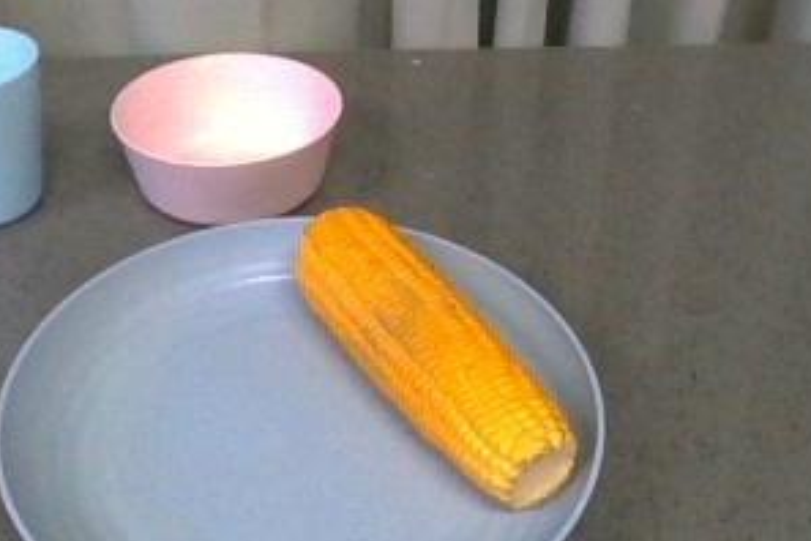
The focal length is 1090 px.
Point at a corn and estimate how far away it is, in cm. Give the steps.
Position in the image: (408, 323)
Edge pixels: (388, 397), (476, 316)
Size in the image = sqrt((476 - 388)^2 + (397 - 316)^2) = 120 px
True size ≈ 4.6 cm
Depth = focal length * true size / size in the image = 1090 * 4.6 / 120 = 41.8 cm
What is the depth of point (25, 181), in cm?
56.4
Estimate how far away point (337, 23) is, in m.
0.745
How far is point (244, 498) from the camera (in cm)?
40.1
